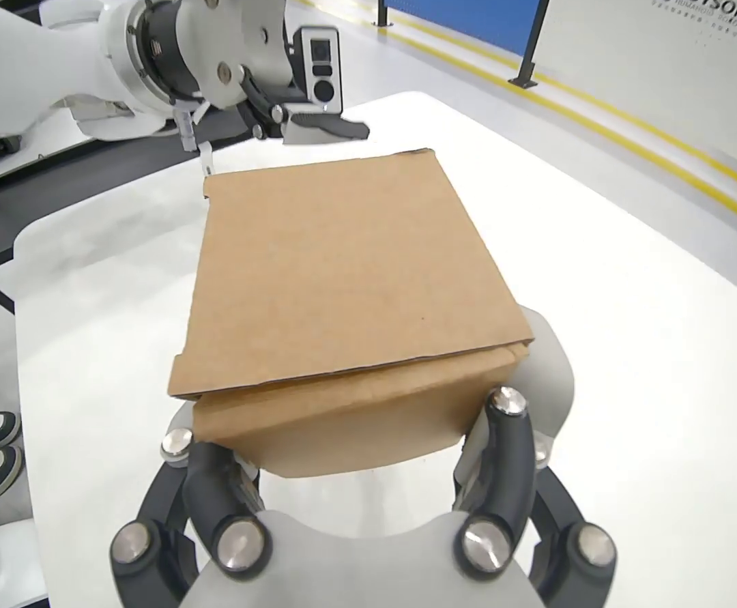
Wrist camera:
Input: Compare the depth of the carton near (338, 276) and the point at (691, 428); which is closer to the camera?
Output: The carton near (338, 276).
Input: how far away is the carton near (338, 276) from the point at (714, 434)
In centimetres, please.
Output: 31.6 centimetres.
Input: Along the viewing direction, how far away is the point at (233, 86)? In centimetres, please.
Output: 20.1 centimetres.
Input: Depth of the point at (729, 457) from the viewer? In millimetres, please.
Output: 213 millimetres.
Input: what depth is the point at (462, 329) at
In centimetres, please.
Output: 8.4 centimetres.
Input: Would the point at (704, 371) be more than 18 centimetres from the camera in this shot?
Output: Yes.
